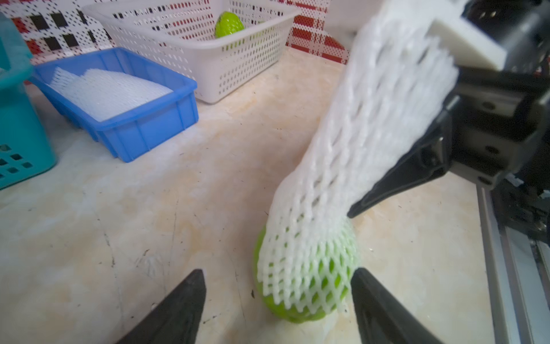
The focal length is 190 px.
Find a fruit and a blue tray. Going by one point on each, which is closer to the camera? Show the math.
Fruit: pixel (228, 24), depth: about 46.1 cm
Blue tray: pixel (136, 130), depth: about 23.5 cm
Depths: 23.5 < 46.1
Closer to the camera: blue tray
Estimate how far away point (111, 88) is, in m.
0.253
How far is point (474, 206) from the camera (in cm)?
25.4
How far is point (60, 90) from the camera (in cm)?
23.8
